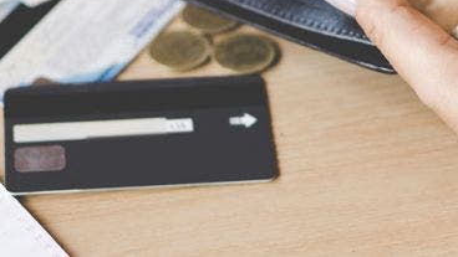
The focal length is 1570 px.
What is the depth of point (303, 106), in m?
0.507
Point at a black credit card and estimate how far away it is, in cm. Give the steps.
Location: (137, 134)
Edge pixels: (5, 139), (271, 129)
Span in pixels = sqrt((271 - 5)**2 + (139 - 129)**2) = 266 px
Real span ~ 8.3 cm
Depth = focal length * real span / span in pixels = 1570 * 8.3 / 266 = 49.0 cm
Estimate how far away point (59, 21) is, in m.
0.529
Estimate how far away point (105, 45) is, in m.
0.522
